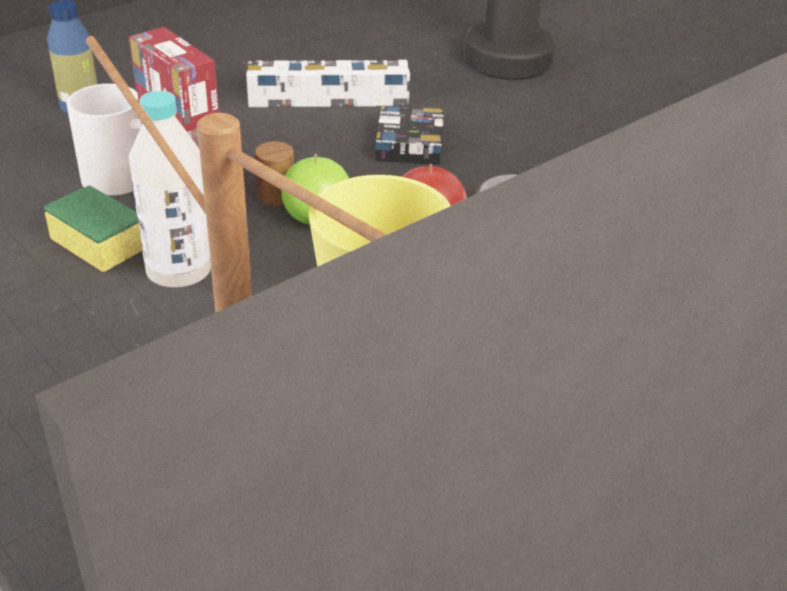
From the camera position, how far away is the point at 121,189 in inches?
43.72

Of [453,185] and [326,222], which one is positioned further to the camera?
[453,185]

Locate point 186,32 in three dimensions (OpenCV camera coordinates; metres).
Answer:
(-0.290, -0.367, 1.441)

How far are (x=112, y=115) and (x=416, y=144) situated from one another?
13.11 inches

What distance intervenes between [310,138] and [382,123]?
3.52 inches

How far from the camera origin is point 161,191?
3.026 ft

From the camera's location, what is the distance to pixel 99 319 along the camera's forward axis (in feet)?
3.110

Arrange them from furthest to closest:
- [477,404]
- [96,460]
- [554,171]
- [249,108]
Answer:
[249,108] > [477,404] > [554,171] > [96,460]

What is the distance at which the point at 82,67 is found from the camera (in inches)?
47.99

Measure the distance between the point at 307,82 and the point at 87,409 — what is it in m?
0.949

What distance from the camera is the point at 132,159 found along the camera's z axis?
0.920 meters

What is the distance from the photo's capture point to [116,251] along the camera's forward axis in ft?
3.292

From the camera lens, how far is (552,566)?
0.713 metres

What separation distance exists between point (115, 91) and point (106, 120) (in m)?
0.068

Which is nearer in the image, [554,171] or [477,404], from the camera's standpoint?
[554,171]

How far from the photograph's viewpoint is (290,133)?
122.7cm

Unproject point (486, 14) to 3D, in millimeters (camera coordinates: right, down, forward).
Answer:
(123, -369, 1354)
